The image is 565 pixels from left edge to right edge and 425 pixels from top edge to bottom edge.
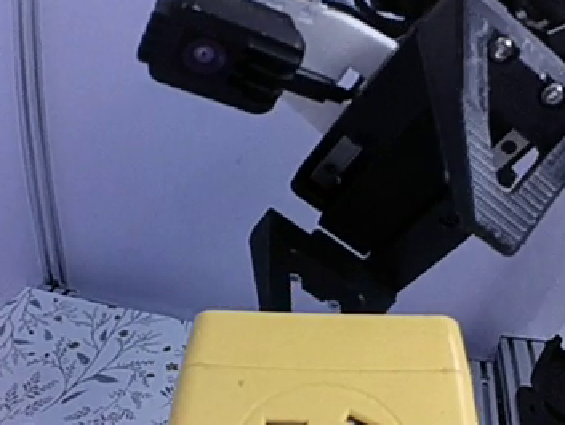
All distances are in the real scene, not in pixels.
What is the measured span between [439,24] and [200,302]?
2.449 feet

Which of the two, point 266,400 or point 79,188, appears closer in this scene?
point 266,400

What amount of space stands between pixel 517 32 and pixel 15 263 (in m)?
0.836

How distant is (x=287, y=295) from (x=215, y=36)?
9.7cm

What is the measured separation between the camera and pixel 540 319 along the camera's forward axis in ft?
2.388

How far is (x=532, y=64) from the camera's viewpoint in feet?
0.470

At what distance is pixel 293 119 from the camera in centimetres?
69.7

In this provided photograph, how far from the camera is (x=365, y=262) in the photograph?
23.3 cm

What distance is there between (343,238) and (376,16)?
0.099 metres

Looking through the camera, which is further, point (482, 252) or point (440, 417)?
point (482, 252)

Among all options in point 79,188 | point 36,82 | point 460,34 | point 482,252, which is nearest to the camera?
point 460,34

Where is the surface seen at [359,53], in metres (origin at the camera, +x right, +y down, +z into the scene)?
(0.028, -0.060, 0.198)

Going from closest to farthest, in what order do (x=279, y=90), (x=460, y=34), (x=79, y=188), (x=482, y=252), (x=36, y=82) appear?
(x=460, y=34) < (x=279, y=90) < (x=482, y=252) < (x=36, y=82) < (x=79, y=188)

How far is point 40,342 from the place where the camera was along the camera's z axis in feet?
2.331

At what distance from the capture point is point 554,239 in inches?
26.71

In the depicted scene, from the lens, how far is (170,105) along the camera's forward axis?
2.408ft

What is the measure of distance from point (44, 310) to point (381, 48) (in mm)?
743

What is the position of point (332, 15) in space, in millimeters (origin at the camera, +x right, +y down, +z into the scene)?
(18, -73, 192)

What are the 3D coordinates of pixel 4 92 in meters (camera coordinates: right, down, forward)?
(-0.414, -0.176, 0.727)

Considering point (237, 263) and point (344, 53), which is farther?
point (237, 263)

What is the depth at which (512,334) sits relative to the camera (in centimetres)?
74.6

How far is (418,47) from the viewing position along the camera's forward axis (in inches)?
6.46
